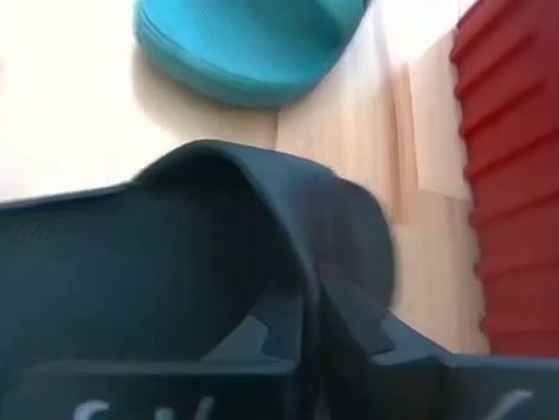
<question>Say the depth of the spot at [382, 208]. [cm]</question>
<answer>21.9 cm.</answer>
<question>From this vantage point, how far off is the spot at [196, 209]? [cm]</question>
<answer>15.2 cm.</answer>
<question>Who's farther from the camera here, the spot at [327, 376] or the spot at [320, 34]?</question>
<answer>The spot at [320, 34].</answer>
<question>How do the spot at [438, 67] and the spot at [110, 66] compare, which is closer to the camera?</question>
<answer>The spot at [110, 66].</answer>
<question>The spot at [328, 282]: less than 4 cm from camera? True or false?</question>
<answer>False.</answer>
